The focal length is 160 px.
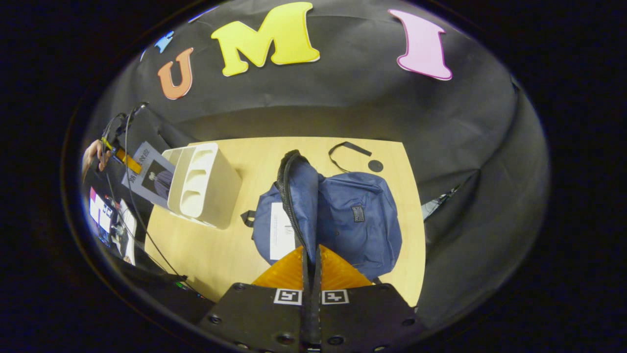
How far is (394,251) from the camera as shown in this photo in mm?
320

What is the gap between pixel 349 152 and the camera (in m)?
0.580

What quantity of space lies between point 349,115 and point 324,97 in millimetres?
120

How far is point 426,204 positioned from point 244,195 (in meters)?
1.332

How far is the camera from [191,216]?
30.6 centimetres

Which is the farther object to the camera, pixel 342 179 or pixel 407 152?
pixel 407 152

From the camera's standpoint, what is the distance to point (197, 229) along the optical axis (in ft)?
1.449

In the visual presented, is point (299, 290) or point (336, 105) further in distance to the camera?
point (336, 105)

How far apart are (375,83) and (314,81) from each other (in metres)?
0.186

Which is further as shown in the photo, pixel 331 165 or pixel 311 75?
pixel 331 165

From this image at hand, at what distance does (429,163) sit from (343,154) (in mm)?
418

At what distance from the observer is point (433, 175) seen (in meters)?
0.626

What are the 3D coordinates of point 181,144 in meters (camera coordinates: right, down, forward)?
(-0.959, -0.298, 0.806)

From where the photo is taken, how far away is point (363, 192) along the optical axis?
43.5 centimetres

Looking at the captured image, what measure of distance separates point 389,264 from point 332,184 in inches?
11.75

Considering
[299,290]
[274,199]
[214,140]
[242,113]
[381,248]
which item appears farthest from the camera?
[214,140]

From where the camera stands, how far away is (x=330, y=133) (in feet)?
2.011

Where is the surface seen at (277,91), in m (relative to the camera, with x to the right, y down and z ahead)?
(-0.124, -0.344, 0.449)

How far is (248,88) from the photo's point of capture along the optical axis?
0.442 metres

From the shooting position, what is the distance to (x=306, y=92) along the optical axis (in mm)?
438

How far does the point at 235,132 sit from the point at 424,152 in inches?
34.32

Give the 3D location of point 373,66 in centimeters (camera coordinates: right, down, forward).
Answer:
(16.3, -35.7, 30.3)

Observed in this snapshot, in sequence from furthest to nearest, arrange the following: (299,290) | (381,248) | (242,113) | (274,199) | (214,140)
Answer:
1. (214,140)
2. (242,113)
3. (274,199)
4. (381,248)
5. (299,290)
